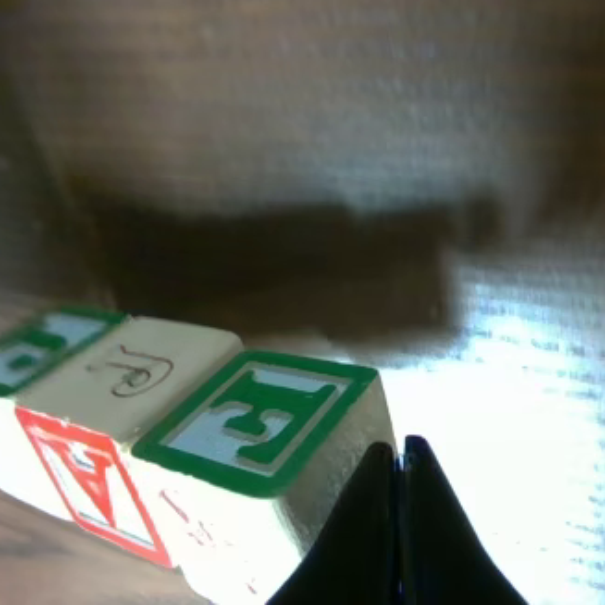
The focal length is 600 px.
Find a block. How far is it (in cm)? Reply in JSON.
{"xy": [245, 459], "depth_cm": 9.0}
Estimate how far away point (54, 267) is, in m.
0.157
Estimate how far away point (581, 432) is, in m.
0.127
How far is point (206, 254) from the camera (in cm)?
14.1
